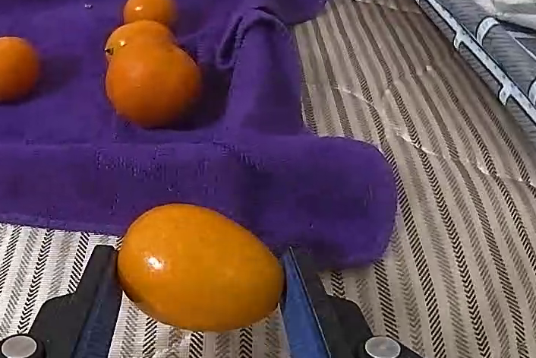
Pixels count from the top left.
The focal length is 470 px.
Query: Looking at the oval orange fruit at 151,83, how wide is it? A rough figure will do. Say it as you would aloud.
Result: Forty-one millimetres.
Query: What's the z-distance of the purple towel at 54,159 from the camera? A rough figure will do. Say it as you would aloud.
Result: One hundred fifty-nine millimetres.
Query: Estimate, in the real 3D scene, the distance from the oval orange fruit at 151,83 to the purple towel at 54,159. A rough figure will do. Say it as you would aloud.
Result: Fifty-four millimetres.
